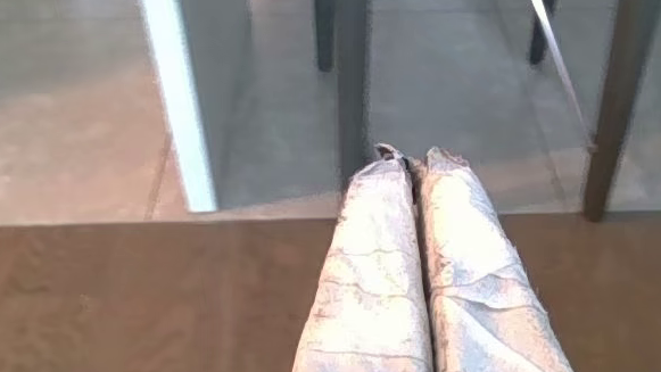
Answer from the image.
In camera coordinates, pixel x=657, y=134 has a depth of 1175 millimetres.
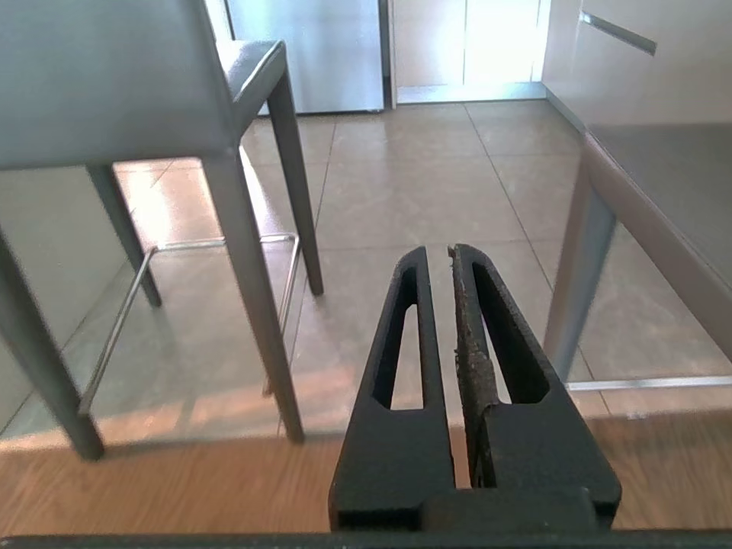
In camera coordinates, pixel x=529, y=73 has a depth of 2187 millimetres.
